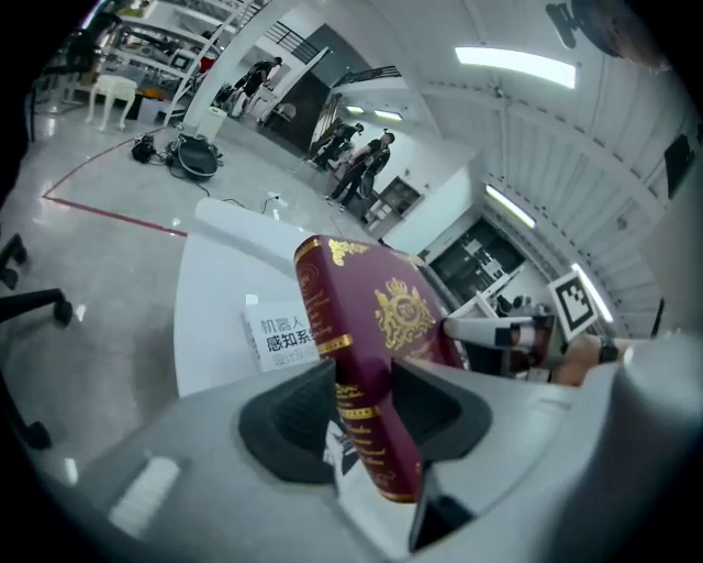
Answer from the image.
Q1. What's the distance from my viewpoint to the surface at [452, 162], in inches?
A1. 102 in

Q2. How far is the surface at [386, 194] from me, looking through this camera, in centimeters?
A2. 332 cm

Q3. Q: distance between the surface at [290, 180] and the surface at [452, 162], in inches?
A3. 117 in

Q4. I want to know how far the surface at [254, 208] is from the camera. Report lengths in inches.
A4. 43 in

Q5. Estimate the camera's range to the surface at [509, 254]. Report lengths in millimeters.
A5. 3666 mm

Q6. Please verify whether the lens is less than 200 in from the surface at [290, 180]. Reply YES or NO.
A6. YES

